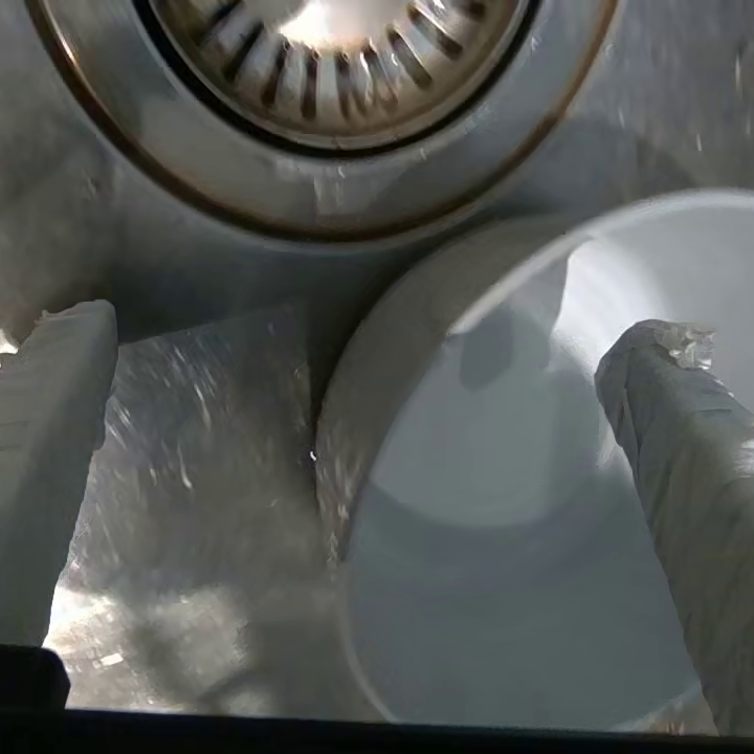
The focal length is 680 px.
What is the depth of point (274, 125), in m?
0.129
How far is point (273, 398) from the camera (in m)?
0.149
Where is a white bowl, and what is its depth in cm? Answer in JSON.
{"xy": [513, 624], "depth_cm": 16.6}
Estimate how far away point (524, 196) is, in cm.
14.9
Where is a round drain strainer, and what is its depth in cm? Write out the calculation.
Pixel: (341, 74)
Edges: (187, 74), (489, 74)
Apparent span = 489 - 187 = 302 px
Actual span ≈ 6.1 cm
Depth = focal length * actual span / apparent span = 680 * 6.1 / 302 = 13.7 cm
